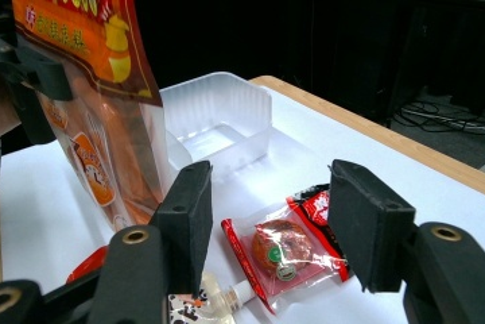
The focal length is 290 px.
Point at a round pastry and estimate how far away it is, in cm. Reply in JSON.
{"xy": [280, 240], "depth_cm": 29.8}
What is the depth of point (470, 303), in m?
0.05
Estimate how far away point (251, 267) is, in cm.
28.5
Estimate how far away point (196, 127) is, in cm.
49.5
